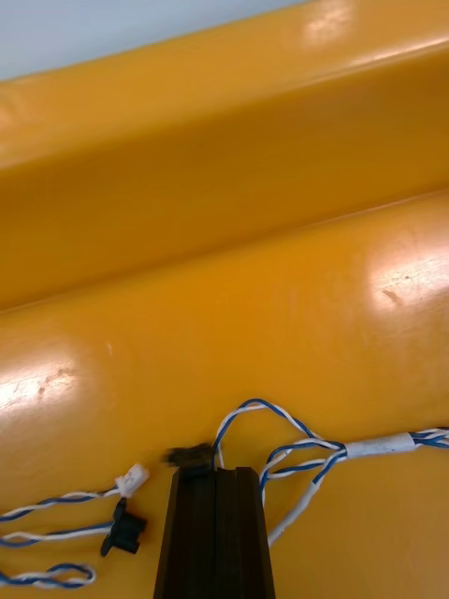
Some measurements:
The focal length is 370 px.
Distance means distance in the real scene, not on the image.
What is the Euclidean distance between the spot at (223,335) and the spot at (173,320)?
I get 0.017 metres.
Need to know the nearer one: the spot at (24,434) or the spot at (98,25).
The spot at (24,434), by the look of it.
Need depth of the spot at (173,320) from the camera.
Maybe 0.119 metres.
Can you estimate how far the spot at (118,349) is from the spot at (24,434)?
0.039 metres
What's the z-distance of the spot at (223,335) from the camera?
Approximately 0.118 metres.
Is distance camera to the spot at (118,349) smaller than 0.3 metres? Answer yes or no.
Yes
Measure the straight-line distance from the spot at (357,558) to the spot at (98,25).
It's about 0.201 metres.
